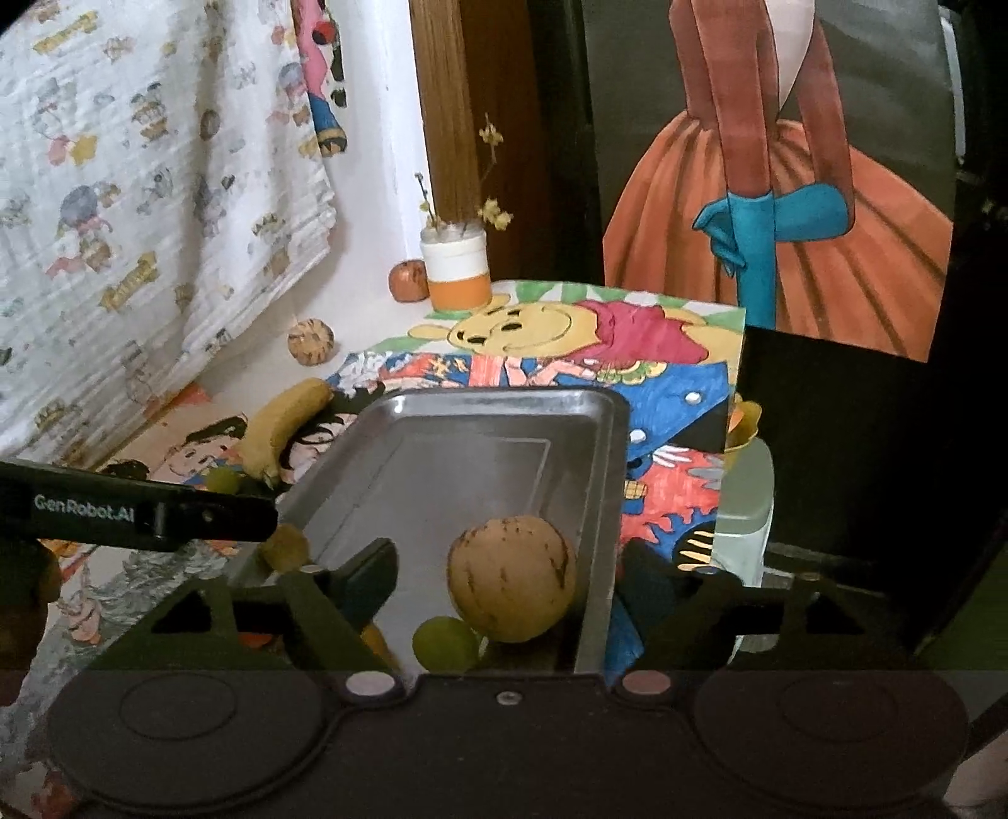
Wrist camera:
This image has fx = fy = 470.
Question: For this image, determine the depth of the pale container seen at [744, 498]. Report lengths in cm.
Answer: 61.4 centimeters from the camera.

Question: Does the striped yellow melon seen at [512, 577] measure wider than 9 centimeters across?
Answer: no

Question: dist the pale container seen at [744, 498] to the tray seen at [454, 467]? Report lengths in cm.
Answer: Roughly 49.2 centimeters.

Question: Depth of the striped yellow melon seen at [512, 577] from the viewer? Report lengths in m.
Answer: 0.162 meters, roughly.

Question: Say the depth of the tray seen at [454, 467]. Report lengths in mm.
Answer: Close to 303 millimeters.

